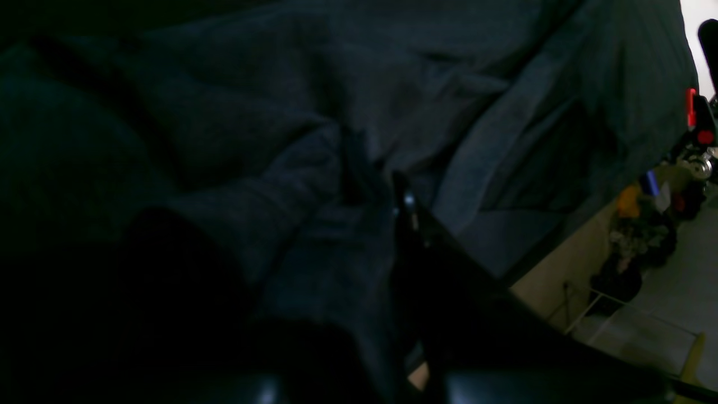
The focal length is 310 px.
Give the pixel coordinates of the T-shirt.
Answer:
(292,185)

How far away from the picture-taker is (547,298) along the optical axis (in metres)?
1.895
